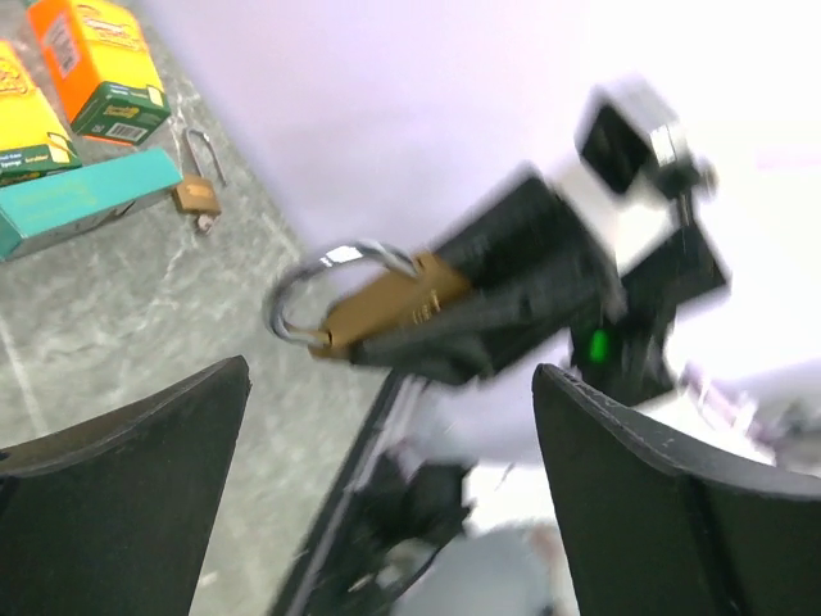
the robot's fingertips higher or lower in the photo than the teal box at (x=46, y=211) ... Lower.
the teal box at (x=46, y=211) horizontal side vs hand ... Left.
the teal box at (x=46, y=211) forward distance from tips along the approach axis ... 227 mm.
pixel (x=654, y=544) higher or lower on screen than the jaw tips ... Lower.
